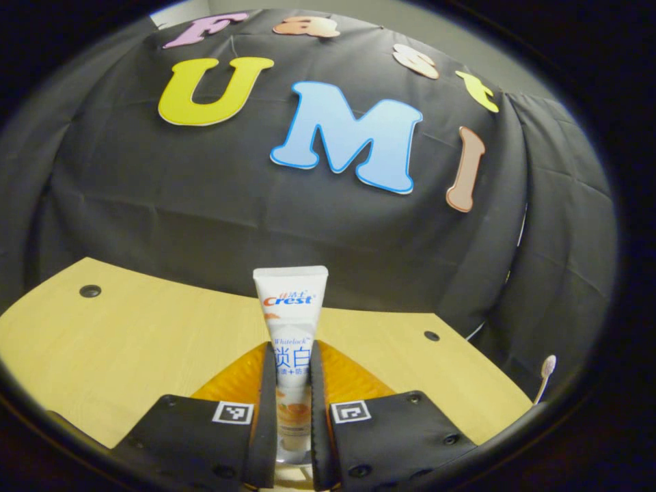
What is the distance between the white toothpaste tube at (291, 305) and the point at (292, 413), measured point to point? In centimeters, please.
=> 7.2
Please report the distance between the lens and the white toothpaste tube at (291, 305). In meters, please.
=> 0.097
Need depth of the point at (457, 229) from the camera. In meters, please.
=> 0.603
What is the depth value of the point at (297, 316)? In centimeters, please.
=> 9.9
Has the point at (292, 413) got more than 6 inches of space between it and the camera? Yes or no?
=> No
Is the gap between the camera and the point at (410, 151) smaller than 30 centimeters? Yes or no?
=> No
